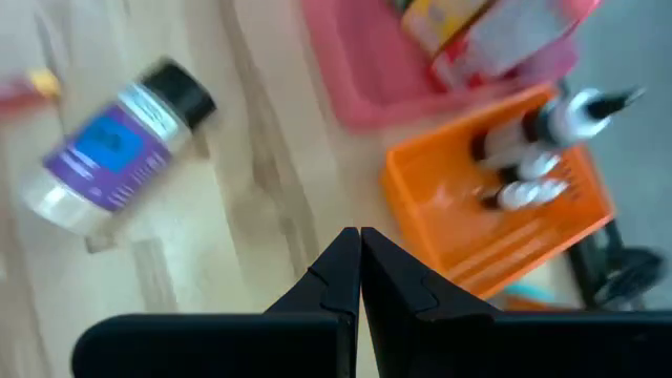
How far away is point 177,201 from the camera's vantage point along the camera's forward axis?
0.235 m

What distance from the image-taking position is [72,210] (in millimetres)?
182

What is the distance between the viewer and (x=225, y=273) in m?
0.235

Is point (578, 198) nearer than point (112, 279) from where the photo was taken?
No

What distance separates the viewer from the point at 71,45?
0.233m

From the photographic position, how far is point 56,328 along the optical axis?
0.678 ft

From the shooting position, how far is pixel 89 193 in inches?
7.26

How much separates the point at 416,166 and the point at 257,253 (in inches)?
5.60

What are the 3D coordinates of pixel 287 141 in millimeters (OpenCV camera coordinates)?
(-36, -35, 261)

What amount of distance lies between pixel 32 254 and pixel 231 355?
0.248m

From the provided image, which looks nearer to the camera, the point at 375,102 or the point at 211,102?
the point at 211,102

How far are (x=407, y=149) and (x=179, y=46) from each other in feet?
0.602

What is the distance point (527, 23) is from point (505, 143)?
8.8 centimetres

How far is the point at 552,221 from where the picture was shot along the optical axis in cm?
27.7

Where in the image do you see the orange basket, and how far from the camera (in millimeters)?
(504, 210), 293 millimeters

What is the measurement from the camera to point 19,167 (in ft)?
0.704

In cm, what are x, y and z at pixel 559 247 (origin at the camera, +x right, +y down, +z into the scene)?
(15.6, 4.2, 23.6)
